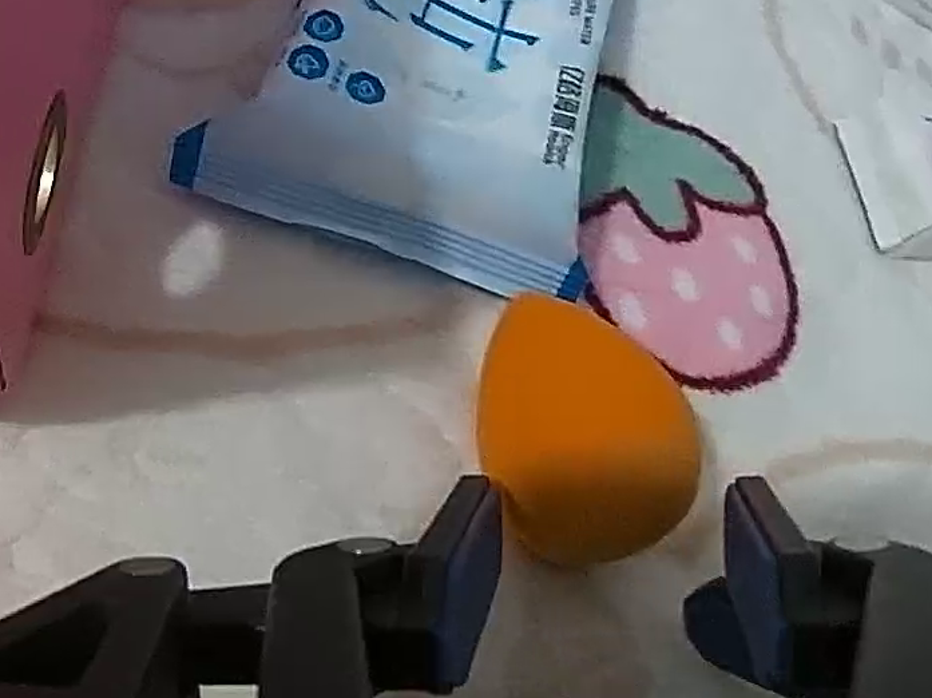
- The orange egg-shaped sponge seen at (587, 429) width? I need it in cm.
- I'd put it at 3.5 centimeters.
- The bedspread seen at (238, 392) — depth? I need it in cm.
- Roughly 17.2 centimeters.
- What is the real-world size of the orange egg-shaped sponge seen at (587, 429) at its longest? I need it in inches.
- Looks like 2.0 inches.
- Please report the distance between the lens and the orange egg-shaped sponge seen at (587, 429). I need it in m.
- Approximately 0.159 meters.
